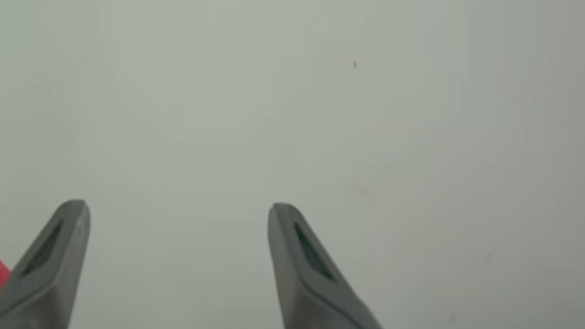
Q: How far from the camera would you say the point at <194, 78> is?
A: 58.7 cm
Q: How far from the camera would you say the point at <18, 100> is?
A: 58.7 cm
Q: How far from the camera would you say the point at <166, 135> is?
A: 60.4 cm
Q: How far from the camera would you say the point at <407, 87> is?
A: 59.7 cm
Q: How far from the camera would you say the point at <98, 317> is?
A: 67.0 cm
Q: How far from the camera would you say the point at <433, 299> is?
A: 66.8 cm
